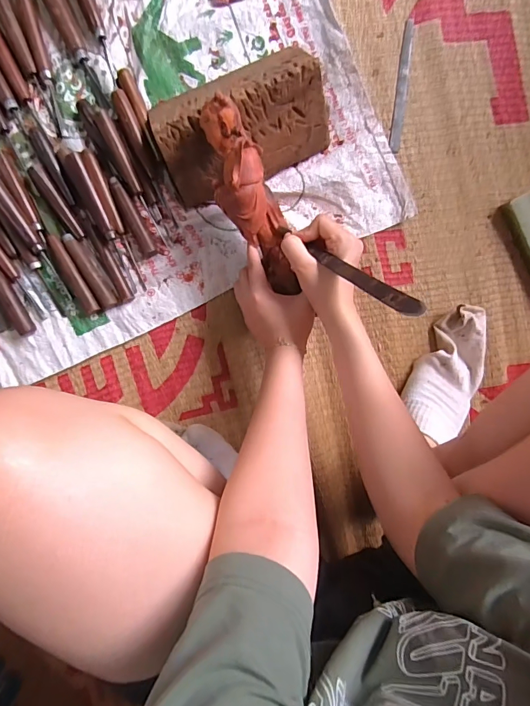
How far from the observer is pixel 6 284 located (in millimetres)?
534

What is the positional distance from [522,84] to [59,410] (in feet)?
2.219

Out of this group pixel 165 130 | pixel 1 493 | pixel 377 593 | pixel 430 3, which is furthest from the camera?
pixel 430 3

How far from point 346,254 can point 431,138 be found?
0.269 meters

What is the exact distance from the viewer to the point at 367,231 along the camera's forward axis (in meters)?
0.547

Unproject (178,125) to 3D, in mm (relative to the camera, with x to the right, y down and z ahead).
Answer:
(-100, -264, 466)

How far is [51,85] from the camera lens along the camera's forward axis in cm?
51.3

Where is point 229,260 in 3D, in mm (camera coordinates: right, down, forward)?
(-48, -125, 548)

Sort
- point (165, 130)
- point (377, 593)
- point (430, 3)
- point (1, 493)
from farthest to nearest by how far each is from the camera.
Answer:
point (430, 3)
point (165, 130)
point (377, 593)
point (1, 493)

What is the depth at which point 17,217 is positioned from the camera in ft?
1.674

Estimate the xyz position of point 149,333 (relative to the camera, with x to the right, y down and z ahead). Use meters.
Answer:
(-0.160, -0.027, 0.559)

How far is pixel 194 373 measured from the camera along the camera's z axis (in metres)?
0.567

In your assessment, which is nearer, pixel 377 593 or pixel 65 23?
pixel 377 593

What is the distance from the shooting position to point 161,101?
0.520 meters

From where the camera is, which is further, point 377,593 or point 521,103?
point 521,103

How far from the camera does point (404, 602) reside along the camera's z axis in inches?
12.67

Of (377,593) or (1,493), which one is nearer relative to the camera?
(1,493)

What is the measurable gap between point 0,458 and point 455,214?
0.577 m

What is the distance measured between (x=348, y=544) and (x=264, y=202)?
1.586ft

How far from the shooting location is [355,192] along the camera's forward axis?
0.535m

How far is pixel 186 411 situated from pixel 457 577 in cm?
39.1

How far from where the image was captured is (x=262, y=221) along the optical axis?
456 millimetres

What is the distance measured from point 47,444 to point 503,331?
57.8 cm
